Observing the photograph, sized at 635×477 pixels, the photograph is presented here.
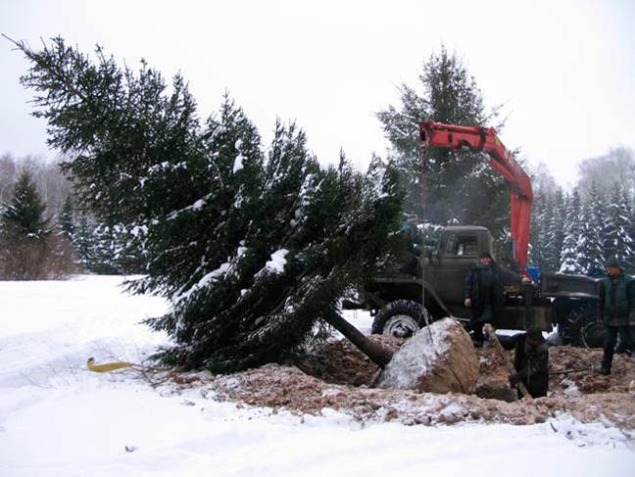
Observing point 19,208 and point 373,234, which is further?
point 19,208

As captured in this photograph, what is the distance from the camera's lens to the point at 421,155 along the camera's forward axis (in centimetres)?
1462

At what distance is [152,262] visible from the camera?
571cm

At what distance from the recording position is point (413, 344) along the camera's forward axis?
577cm

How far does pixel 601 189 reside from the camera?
1563 inches

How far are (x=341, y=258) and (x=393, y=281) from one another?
2835 mm

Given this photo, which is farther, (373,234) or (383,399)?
(373,234)

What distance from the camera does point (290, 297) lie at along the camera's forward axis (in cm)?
562

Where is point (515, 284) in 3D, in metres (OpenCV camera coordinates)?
(3.24, 0.75, 8.24)

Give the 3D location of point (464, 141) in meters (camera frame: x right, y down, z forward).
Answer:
(2.61, -1.72, 8.94)

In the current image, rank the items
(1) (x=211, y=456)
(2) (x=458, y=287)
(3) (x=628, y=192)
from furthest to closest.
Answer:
(3) (x=628, y=192)
(2) (x=458, y=287)
(1) (x=211, y=456)

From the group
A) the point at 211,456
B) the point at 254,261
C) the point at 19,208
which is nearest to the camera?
the point at 211,456

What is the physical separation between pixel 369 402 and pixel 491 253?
532 cm

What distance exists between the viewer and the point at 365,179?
20.5 feet

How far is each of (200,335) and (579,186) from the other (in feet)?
217

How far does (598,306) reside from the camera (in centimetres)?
773

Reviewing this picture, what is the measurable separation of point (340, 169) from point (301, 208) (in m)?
0.80

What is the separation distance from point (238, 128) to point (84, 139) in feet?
5.84

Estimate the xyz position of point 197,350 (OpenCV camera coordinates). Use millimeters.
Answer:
(-1383, 1287, 5820)

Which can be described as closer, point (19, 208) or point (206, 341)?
point (206, 341)

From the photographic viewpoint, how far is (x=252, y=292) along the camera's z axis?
222 inches

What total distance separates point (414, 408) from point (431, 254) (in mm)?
5225

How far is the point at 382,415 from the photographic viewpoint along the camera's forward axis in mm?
3770
